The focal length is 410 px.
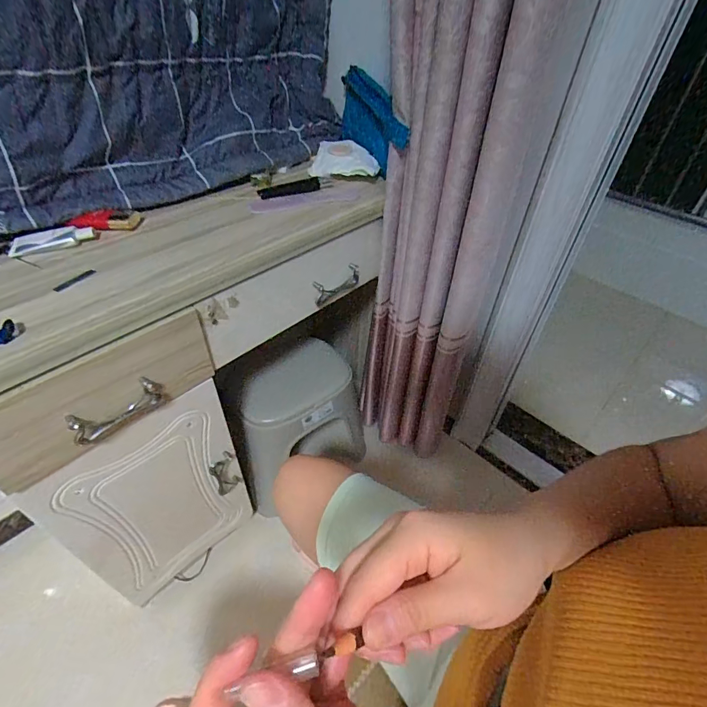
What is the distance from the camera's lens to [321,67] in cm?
77.1

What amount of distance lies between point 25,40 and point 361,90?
19.78 inches

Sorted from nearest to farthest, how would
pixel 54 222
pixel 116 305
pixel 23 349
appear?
pixel 23 349
pixel 116 305
pixel 54 222

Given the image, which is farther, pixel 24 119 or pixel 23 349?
pixel 24 119

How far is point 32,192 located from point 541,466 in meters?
1.26

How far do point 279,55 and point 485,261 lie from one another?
20.92 inches

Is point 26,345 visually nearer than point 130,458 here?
Yes

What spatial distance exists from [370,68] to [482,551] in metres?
1.20

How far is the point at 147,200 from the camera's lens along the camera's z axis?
2.267ft

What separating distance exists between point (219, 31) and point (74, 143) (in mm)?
299

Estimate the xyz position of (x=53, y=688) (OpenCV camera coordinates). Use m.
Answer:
(-0.612, 0.682, 0.833)

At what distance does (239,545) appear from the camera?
100.5 centimetres

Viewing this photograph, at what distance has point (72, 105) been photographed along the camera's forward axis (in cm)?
57.6

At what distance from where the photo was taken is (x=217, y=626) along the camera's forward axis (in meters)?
0.91

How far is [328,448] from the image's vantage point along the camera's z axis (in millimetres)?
1175

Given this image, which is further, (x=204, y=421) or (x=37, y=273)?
(x=204, y=421)

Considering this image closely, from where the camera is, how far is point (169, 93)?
660 mm

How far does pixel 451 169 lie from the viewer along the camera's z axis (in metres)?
0.65

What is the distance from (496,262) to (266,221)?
436 millimetres

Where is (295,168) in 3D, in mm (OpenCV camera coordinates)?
(-114, -367, 810)

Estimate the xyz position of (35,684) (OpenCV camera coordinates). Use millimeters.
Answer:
(-652, 679, 836)

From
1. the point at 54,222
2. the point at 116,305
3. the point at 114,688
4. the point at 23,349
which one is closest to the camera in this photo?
the point at 23,349

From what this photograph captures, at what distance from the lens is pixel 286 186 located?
75.7cm
